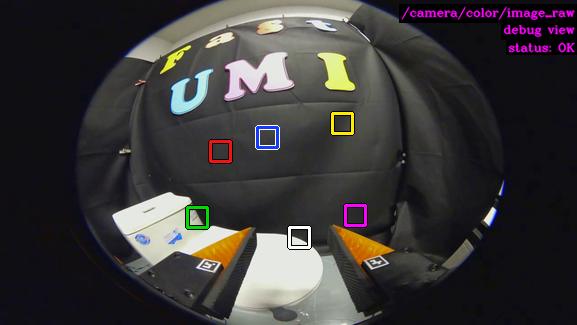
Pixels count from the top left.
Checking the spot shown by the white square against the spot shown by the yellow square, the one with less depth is the spot shown by the yellow square.
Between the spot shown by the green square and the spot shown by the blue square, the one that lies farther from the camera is the spot shown by the blue square.
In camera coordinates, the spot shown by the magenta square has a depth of 76.3 centimetres.
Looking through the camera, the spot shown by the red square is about 66.2 centimetres away.
